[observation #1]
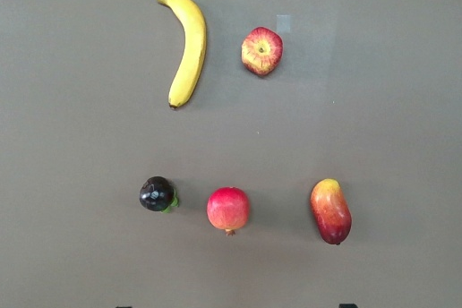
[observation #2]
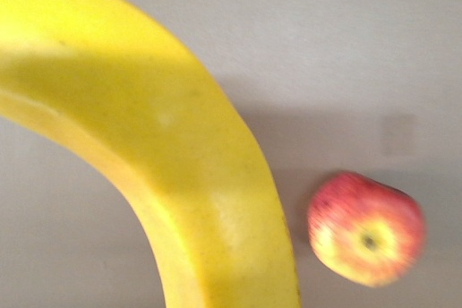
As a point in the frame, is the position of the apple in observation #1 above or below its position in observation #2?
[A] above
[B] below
A

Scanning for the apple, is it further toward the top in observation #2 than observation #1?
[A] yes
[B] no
B

